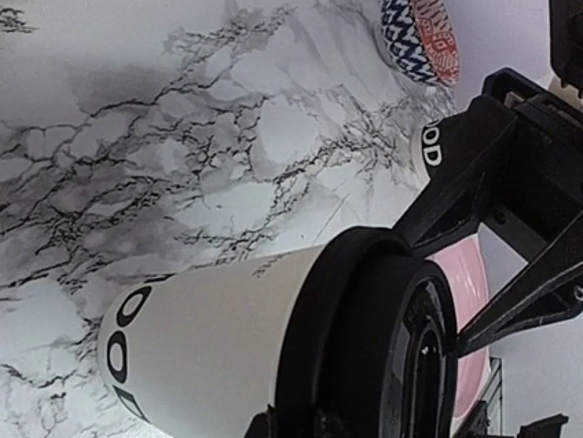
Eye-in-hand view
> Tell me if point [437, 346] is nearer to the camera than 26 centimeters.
Yes
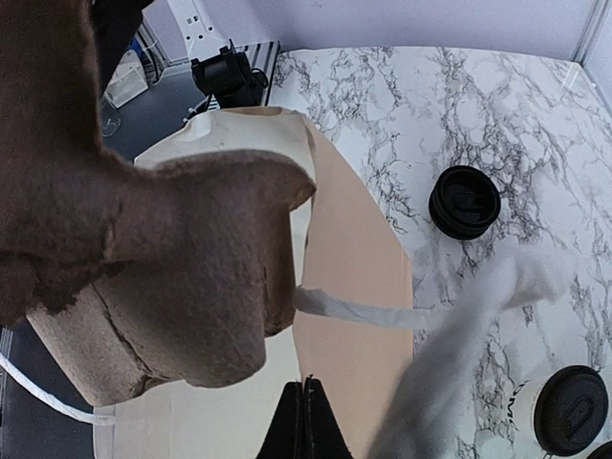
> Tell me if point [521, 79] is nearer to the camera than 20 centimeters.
No
